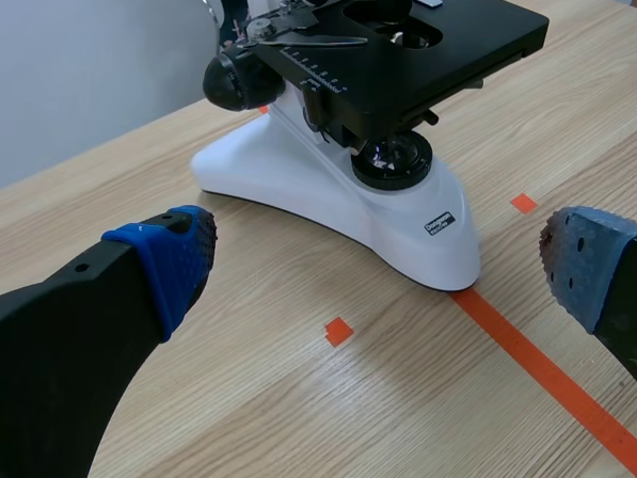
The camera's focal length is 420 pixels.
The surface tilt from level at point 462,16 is 1°.
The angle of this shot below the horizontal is 51°.
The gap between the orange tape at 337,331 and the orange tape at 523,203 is 7.7 inches.
